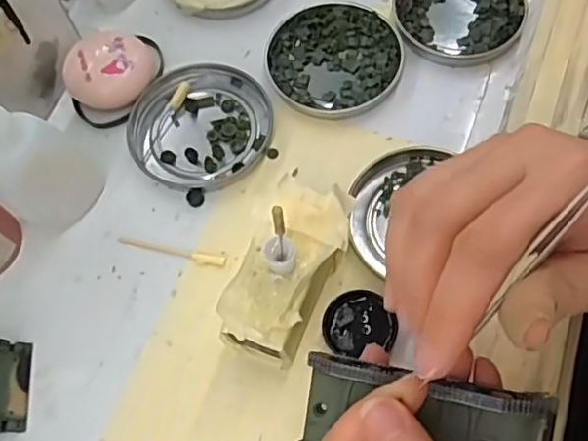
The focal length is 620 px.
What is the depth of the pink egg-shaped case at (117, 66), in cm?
35.9
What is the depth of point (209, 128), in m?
0.346
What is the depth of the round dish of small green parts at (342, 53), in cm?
36.7
